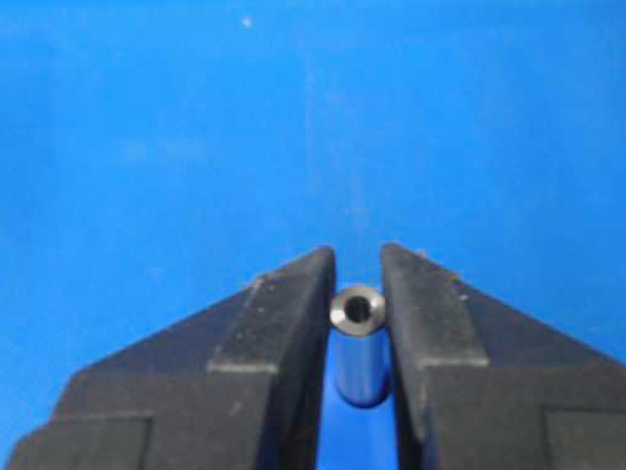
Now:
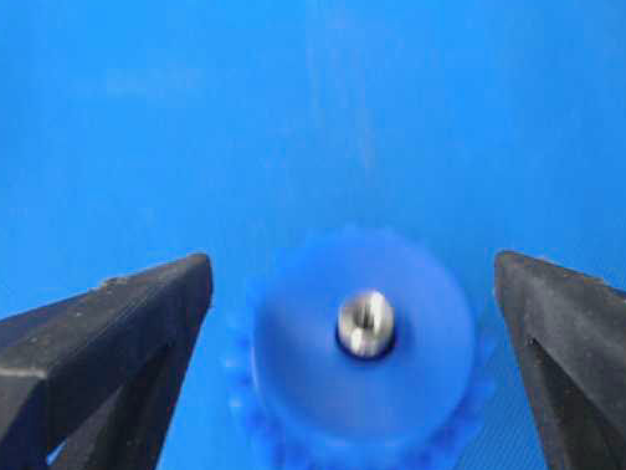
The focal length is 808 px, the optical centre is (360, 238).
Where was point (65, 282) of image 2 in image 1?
[80, 333]
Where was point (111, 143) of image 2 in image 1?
[124, 203]
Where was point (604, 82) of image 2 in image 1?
[580, 146]
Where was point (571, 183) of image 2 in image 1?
[550, 240]
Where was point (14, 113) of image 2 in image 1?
[35, 175]
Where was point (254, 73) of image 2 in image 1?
[256, 138]
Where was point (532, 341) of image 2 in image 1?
on the gripper
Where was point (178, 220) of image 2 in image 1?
[185, 275]
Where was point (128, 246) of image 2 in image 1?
[139, 299]
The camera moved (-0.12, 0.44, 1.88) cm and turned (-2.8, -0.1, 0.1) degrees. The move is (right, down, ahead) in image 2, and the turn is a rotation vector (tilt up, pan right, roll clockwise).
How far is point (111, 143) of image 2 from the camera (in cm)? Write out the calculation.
Match in image 1: (124, 203)
Lens distortion: small
With the camera's turn undone = (124, 203) rotated by (2.8, 0.1, -0.1) degrees = (125, 164)
Parallax in y = 164 - 143 = 21 px
Pixels from centre = 164 - 238 = -74 px
Depth = (focal length * move down - pixels from centre * move ahead) / parallax = (808 * 0.44 - (-74) * 1.88) / 21 = (355.52 - (-139.12)) / 21 = 494.64 / 21 = 23.6 cm
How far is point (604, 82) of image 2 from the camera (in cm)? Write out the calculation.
Match in image 1: (580, 146)
Lens distortion: small
With the camera's turn undone = (580, 146) rotated by (2.8, 0.1, -0.1) degrees = (583, 105)
Parallax in y = 105 - 82 = 23 px
Pixels from centre = 105 - 238 = -133 px
Depth = (focal length * move down - pixels from centre * move ahead) / parallax = (808 * 0.44 - (-133) * 1.88) / 23 = (355.52 - (-250.04)) / 23 = 605.56 / 23 = 26.3 cm
